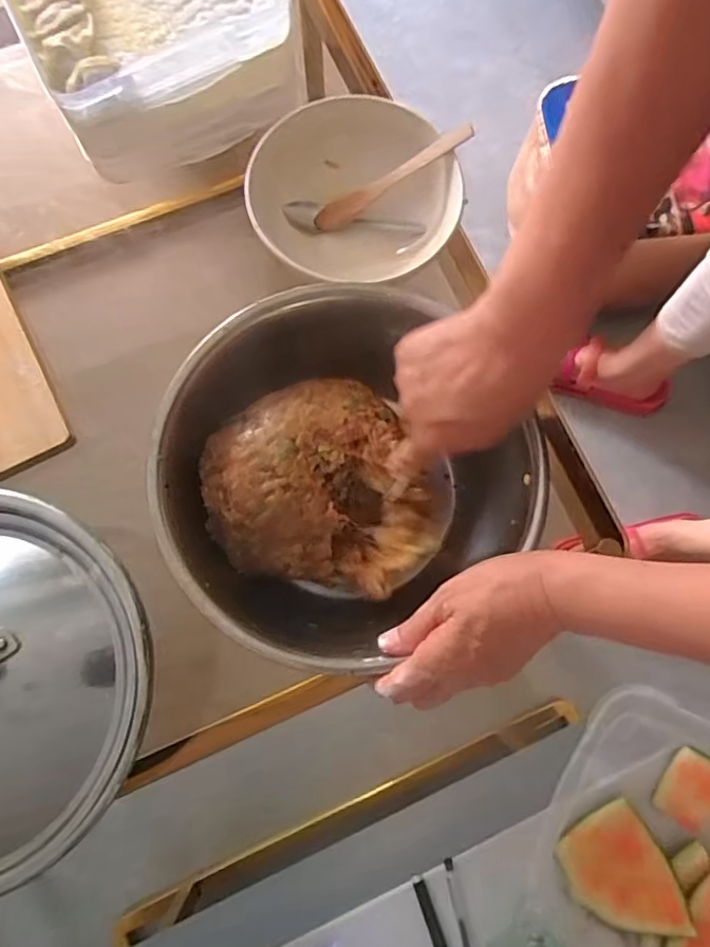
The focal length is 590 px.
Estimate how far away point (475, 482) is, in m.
0.41
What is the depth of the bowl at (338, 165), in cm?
53.6
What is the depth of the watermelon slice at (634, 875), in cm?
48.3
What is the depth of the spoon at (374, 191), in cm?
52.5
